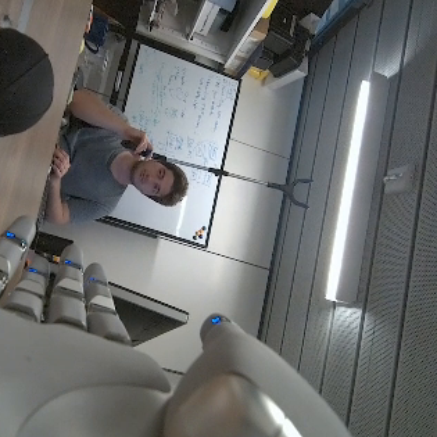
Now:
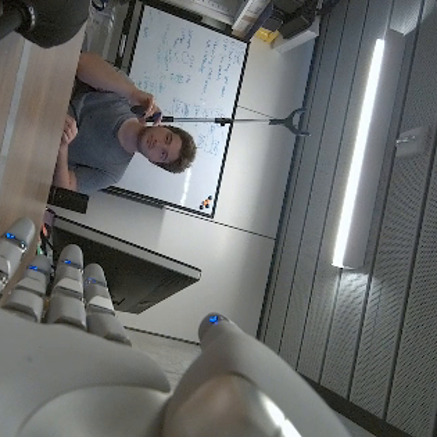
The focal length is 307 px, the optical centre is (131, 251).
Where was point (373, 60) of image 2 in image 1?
[360, 100]
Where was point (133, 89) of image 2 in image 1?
[126, 126]
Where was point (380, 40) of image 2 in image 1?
[366, 82]
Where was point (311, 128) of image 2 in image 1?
[302, 162]
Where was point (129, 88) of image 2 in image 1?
[121, 125]
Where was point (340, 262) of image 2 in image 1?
[333, 297]
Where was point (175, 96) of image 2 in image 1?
[169, 129]
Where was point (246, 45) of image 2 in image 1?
[237, 82]
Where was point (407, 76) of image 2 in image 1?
[392, 117]
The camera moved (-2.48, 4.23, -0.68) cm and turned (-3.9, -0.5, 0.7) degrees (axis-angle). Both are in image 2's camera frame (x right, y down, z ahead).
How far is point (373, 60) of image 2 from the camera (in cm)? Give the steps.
Same point in image 1: (360, 100)
Lens distortion: small, but non-square pixels can throw off triangulation
Depth by eye ≈ 170.0 cm
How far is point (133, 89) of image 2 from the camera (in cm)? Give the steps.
Same point in image 1: (126, 126)
Lens distortion: small, but non-square pixels can throw off triangulation
Depth by eye ≈ 121.6 cm
